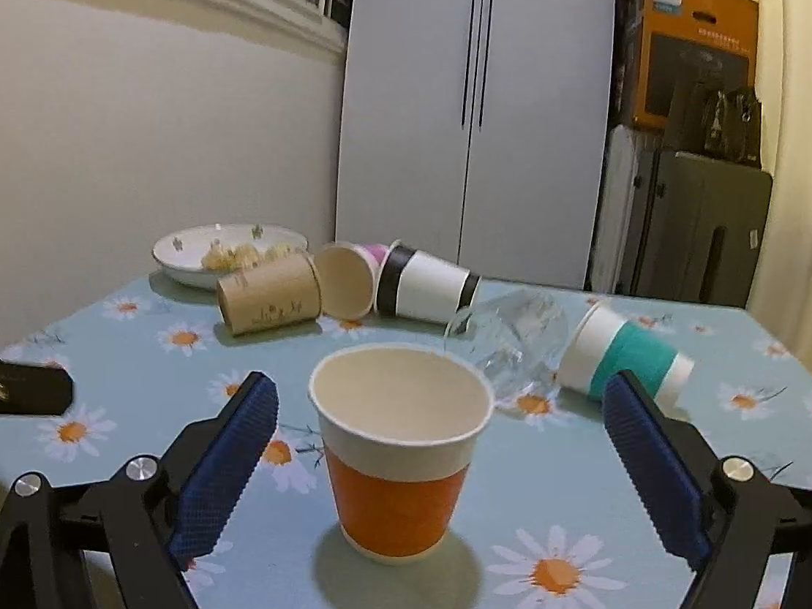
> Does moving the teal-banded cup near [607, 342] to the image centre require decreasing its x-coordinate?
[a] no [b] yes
b
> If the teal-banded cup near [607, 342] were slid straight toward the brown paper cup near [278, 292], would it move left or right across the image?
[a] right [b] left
b
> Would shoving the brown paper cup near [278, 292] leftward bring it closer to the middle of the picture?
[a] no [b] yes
a
